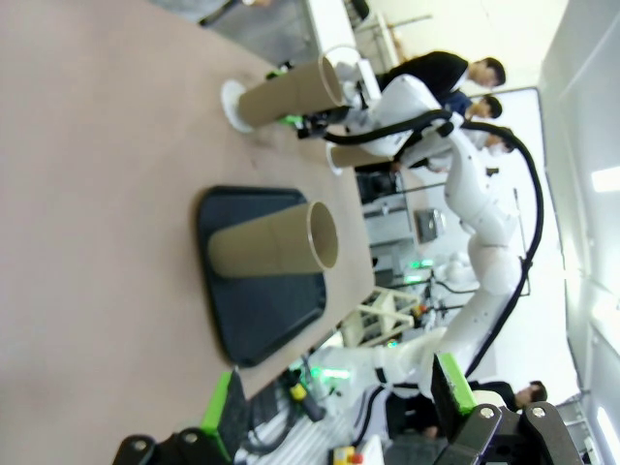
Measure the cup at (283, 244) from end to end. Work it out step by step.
Actual size ≈ 17.0 cm
Opposite edges: (210, 263), (335, 232)
Size in the image = √((335 - 210)² + (263 - 232)²) = 129 px
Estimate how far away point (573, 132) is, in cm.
291.1
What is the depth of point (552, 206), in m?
3.243
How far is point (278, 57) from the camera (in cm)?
246.5
